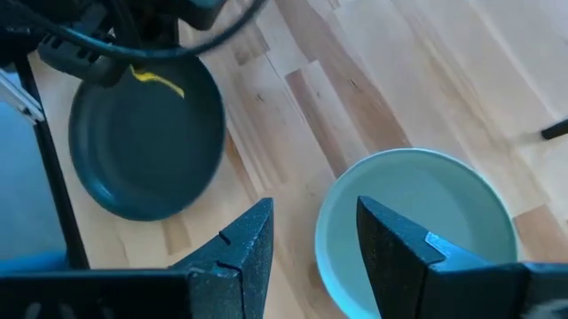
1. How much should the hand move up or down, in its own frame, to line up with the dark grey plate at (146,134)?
down 0.038 m
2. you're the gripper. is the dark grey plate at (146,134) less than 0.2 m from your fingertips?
no
